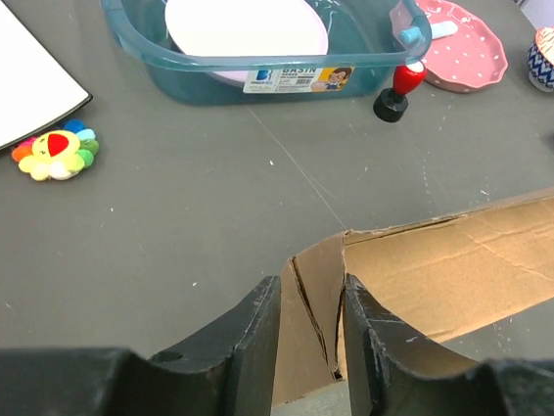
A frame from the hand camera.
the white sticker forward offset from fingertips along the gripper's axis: 317 mm.
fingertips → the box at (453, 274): 92 mm.
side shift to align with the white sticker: Left: 27 mm.
